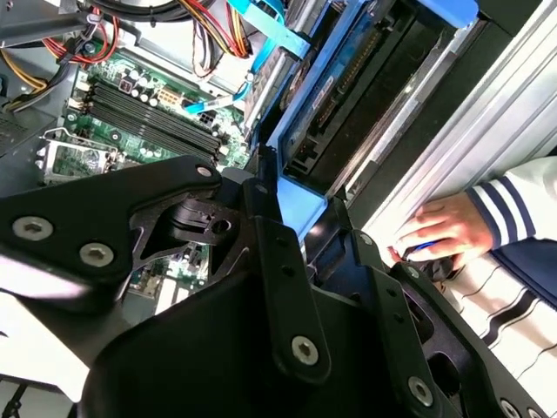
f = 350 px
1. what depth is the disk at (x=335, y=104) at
0.127m
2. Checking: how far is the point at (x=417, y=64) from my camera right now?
0.119m
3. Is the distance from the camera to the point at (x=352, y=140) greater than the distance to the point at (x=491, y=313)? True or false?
false
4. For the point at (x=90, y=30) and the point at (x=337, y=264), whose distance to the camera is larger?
the point at (x=90, y=30)
